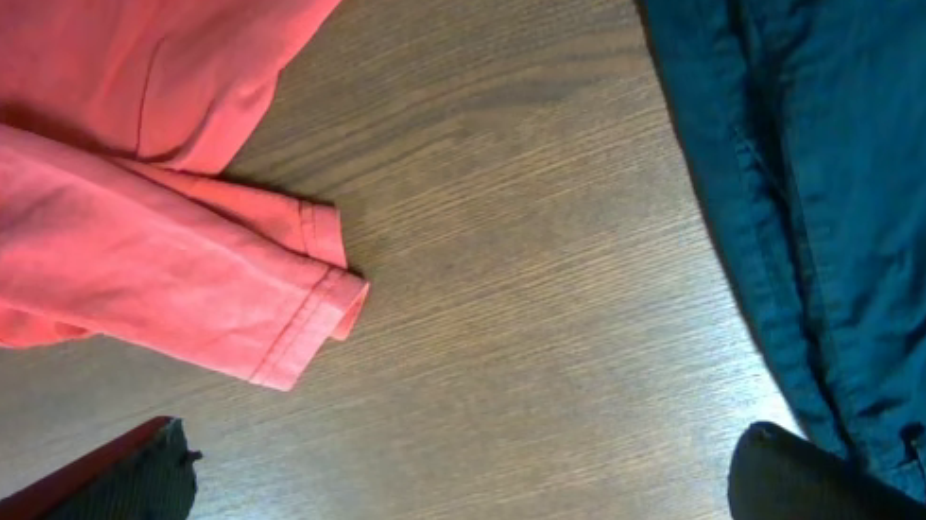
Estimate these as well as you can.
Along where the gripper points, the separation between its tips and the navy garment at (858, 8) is 17.8 cm.
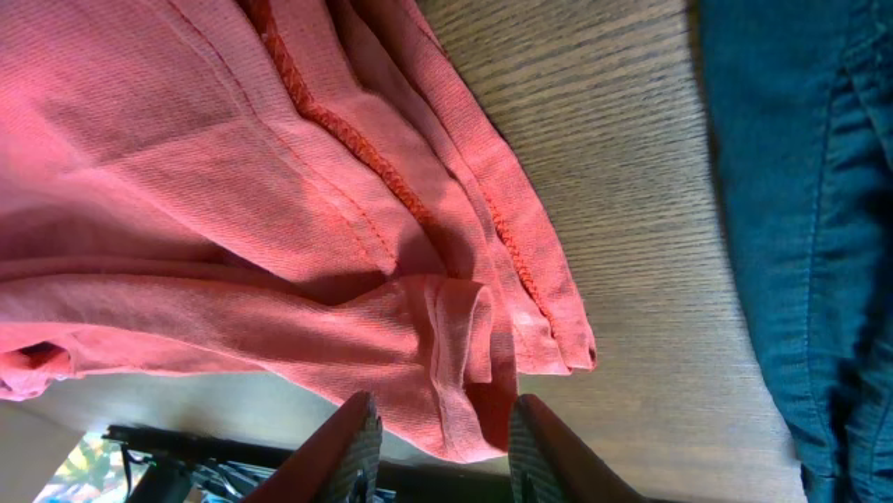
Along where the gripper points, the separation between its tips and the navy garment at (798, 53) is 1.0 cm.
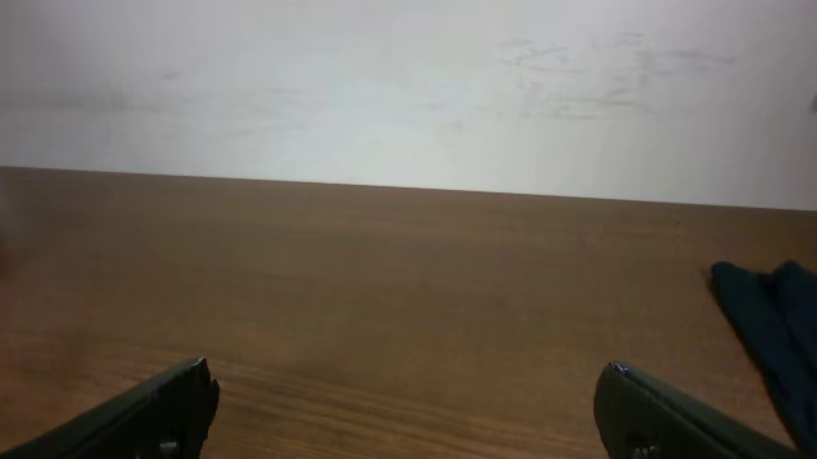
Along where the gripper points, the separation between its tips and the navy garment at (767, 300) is 24.2 cm.
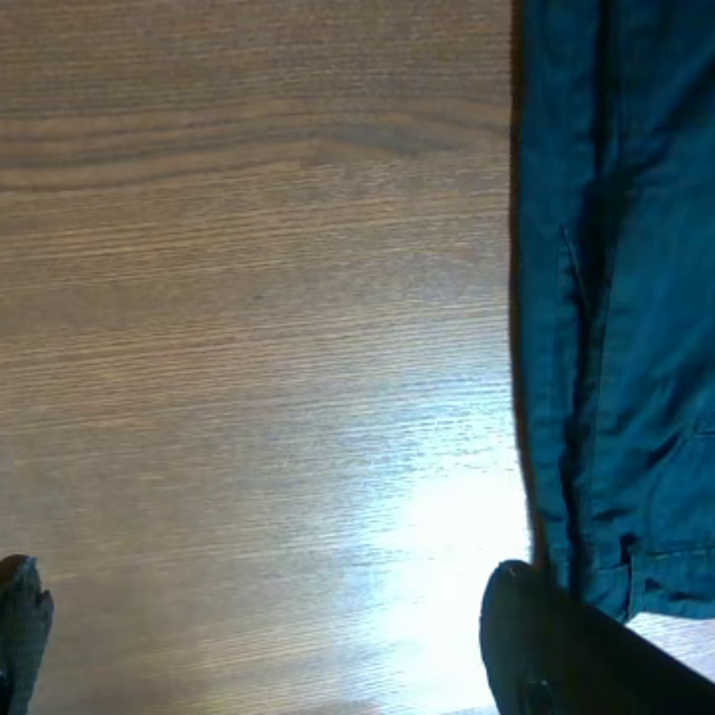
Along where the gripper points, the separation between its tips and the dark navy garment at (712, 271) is 20.8 cm.
